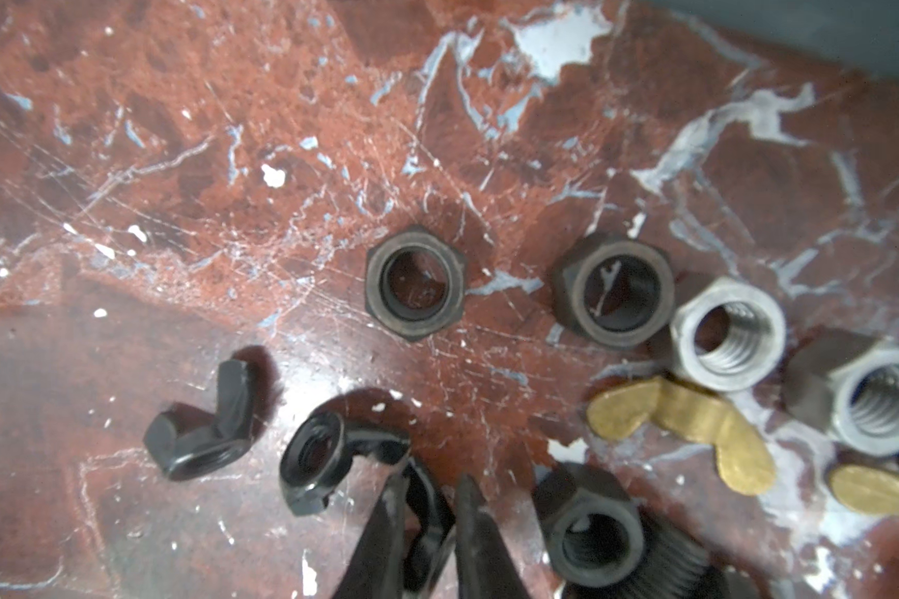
**Suppose a pointer is wrongly resting on the threaded bolt @ (672, 566) instead of the black wing nut @ (328, 461). To fix it, should it slide right or left in the picture?**
left

**I want a half-size crop that includes the threaded bolt @ (672, 566). Which half do I discard, right or left?**
left

